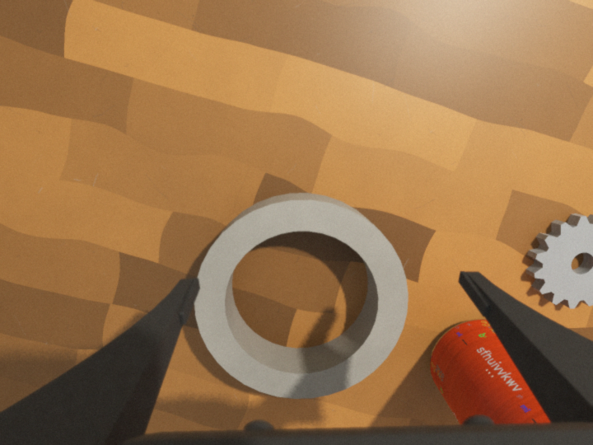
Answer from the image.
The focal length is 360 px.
the gear at <560, 259> z distance from camera ... 19.6 centimetres
the spot at <331, 155> distance from viewpoint ... 18.8 centimetres
the spot at <382, 269> ↔ the gear at <560, 259> distance ... 10.2 centimetres
the spot at <47, 87> z-depth ... 17.8 centimetres
lens-to-spot at <544, 13> distance ... 17.6 centimetres
the spot at <285, 142> / the spot at <47, 87> distance ... 11.9 centimetres
